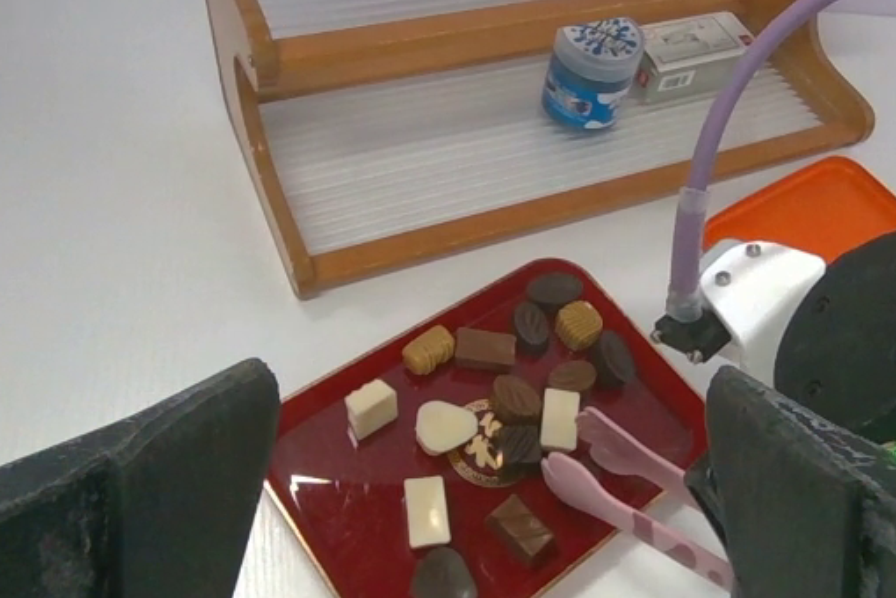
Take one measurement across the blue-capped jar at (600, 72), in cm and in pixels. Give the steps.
Real size ≈ 6.2 cm
Edge pixels: (550, 60), (631, 80)
Size in the image = √((631 - 550)² + (80 - 60)²) = 83 px
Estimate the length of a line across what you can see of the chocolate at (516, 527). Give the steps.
Real size ≈ 3.5 cm
Edge pixels: (498, 507), (543, 555)
Size in the image = √((543 - 498)² + (555 - 507)²) = 66 px
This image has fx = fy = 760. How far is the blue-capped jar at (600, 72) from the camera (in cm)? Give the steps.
Depth = focal length · real size / size in the image = 760 · 6.2 / 83 = 56.8 cm
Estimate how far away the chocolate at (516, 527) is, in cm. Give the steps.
Depth = focal length · real size / size in the image = 760 · 3.5 / 66 = 40.3 cm
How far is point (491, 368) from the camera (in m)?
0.46
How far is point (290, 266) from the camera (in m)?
0.46
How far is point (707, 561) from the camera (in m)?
0.38
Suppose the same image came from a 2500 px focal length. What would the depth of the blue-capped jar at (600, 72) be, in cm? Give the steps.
Depth = focal length · real size / size in the image = 2500 · 6.2 / 83 = 186.7 cm
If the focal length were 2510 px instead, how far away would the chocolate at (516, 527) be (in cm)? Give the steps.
Depth = focal length · real size / size in the image = 2510 · 3.5 / 66 = 133.1 cm
